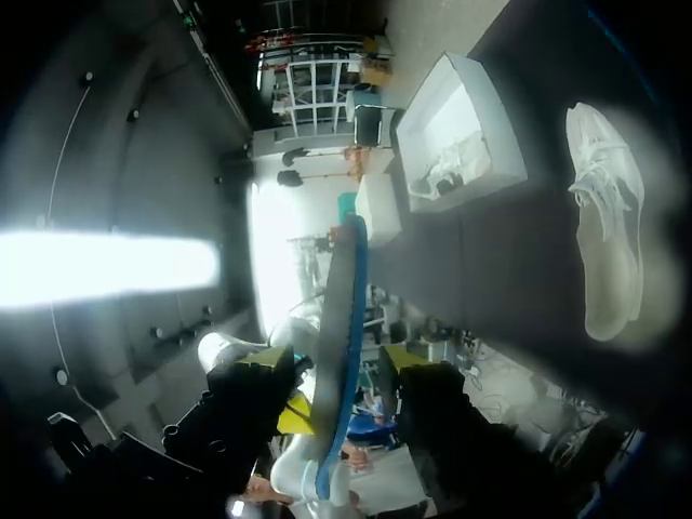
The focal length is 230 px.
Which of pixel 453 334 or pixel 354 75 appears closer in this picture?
pixel 453 334

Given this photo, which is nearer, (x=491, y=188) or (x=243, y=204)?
(x=491, y=188)

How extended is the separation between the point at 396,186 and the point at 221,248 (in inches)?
166.34

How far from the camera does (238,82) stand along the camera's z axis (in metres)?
3.17

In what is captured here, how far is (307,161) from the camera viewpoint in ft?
14.82

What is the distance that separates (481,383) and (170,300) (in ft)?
12.36

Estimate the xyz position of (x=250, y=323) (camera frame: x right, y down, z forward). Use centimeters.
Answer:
(-194.8, 138.3, 462.7)

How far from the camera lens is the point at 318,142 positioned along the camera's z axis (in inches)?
174.71

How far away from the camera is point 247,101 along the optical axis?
12.296 feet

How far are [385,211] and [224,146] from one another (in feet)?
13.91

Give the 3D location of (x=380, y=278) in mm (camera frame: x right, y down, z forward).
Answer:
(281, 120, 1545)

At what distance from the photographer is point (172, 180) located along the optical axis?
96.78 inches

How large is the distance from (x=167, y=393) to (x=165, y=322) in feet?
3.27

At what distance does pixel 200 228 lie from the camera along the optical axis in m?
3.45

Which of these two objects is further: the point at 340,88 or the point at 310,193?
the point at 310,193

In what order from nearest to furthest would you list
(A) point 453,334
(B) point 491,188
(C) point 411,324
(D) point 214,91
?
(B) point 491,188 → (A) point 453,334 → (C) point 411,324 → (D) point 214,91

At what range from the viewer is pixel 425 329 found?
6.996 ft

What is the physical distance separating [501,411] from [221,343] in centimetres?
181.2

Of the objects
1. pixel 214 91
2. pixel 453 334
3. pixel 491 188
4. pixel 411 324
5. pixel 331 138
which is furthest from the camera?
pixel 331 138

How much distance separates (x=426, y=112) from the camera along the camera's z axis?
518 millimetres

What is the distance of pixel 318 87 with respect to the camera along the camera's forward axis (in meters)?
3.07

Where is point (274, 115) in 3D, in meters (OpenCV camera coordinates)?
(-1.456, -3.272, 4.229)

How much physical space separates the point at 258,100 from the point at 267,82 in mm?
495
